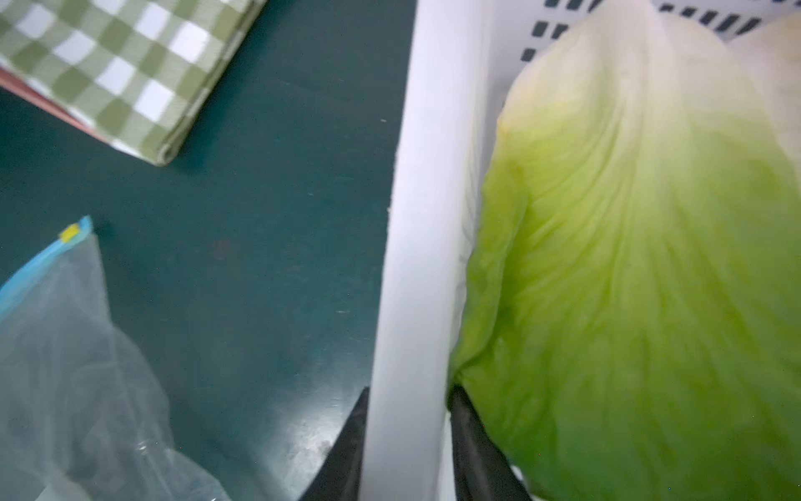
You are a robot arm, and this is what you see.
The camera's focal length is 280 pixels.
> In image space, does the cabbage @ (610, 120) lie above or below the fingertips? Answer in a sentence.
The cabbage @ (610, 120) appears above the fingertips in the image.
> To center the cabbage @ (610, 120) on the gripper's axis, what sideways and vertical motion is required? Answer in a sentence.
The sideways and vertical offset from the gripper's axis to the cabbage @ (610, 120) is 6.5 cm to the right and 8.0 cm up.
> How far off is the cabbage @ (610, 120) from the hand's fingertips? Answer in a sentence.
The distance separating the cabbage @ (610, 120) from the fingertips is 11.0 cm.
